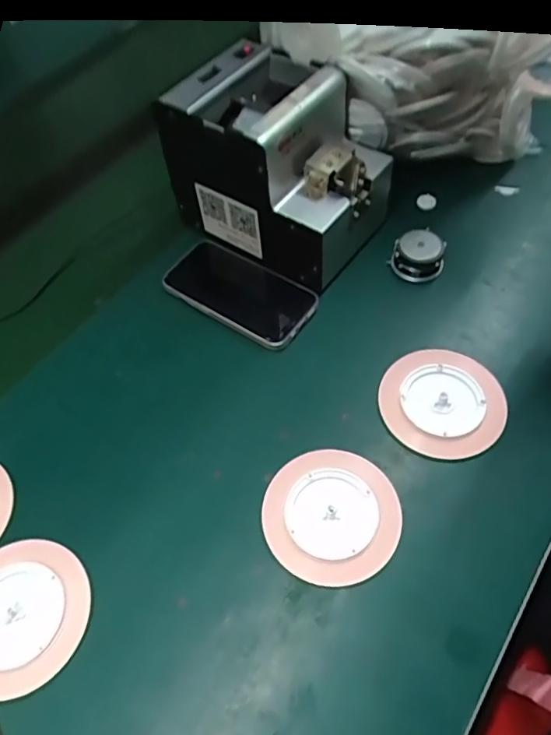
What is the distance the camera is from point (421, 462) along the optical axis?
43.3 cm

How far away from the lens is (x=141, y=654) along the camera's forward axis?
367 millimetres

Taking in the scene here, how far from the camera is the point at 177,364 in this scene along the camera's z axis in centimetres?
49.2

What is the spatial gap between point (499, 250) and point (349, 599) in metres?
0.380

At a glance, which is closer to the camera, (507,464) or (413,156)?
(507,464)

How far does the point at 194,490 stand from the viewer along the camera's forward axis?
1.403ft

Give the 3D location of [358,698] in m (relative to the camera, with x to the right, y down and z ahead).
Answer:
(0.053, 0.212, 0.352)

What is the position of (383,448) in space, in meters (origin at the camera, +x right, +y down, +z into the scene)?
(0.087, 0.065, 0.443)

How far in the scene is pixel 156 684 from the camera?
35.8cm

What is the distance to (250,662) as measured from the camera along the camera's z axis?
0.363 meters

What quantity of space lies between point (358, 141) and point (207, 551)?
0.403 m

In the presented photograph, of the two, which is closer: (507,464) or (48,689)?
(48,689)

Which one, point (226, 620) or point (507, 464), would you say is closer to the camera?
point (226, 620)

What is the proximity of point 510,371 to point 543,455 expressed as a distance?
80 millimetres

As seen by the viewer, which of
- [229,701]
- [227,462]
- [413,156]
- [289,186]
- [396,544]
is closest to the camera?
[229,701]

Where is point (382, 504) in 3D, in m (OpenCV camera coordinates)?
(0.080, 0.103, 0.414)

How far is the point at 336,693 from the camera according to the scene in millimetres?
354

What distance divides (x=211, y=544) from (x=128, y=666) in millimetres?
93

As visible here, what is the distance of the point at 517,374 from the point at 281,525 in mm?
246

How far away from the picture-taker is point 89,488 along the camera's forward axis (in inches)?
17.11

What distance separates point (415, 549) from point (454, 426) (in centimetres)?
10.6

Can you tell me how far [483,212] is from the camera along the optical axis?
60.2cm

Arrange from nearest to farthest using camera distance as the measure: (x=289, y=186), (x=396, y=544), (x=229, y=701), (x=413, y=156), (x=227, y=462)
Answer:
(x=229, y=701), (x=396, y=544), (x=227, y=462), (x=289, y=186), (x=413, y=156)
